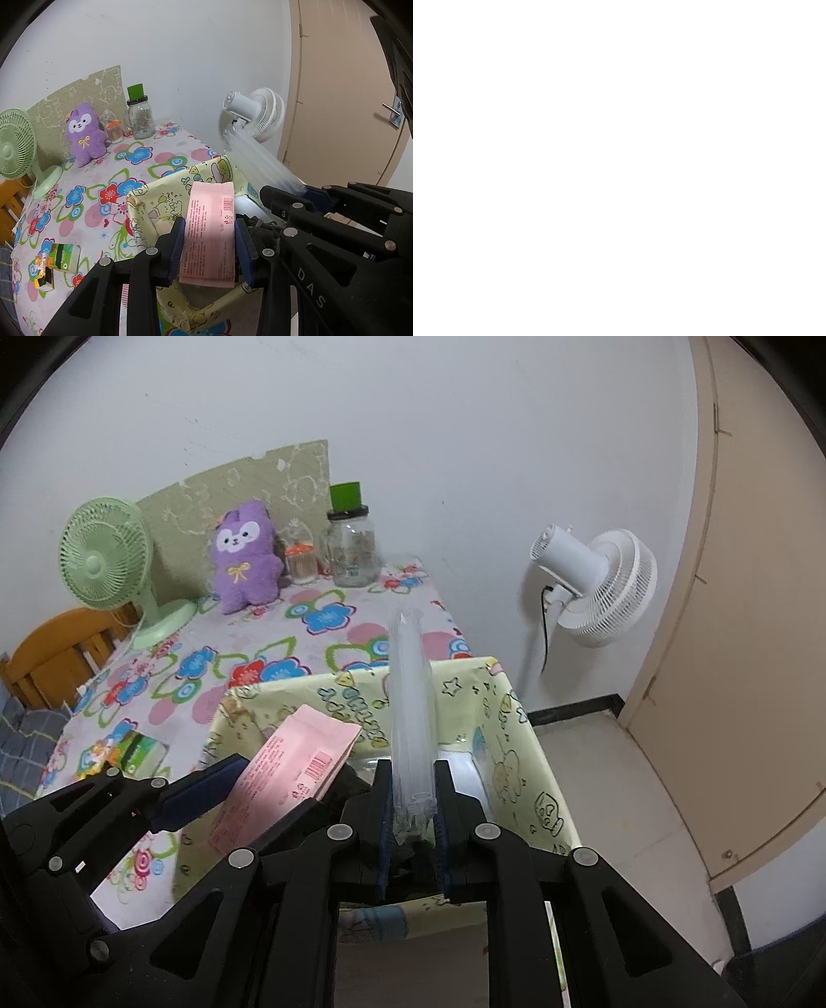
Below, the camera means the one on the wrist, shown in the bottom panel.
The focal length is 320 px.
Operator: Say the depth of the pale yellow cartoon-print fabric bin @ (484, 698). Report lengths in centimeters.
Robot: 22.7
Operator: Say the depth of the spot at (244, 563). Report lengths in centimeters.
Robot: 48.8
Operator: Say the depth of the spot at (257, 515). Report lengths in centimeters.
Robot: 50.1
Operator: Say the depth of the spot at (641, 875). Report lengths in centimeters.
Robot: 72.8
Operator: Say the depth of the spot at (450, 602). Report lengths in centimeters.
Robot: 76.5
Operator: Say the depth of the spot at (219, 574). Report lengths in centimeters.
Robot: 49.2
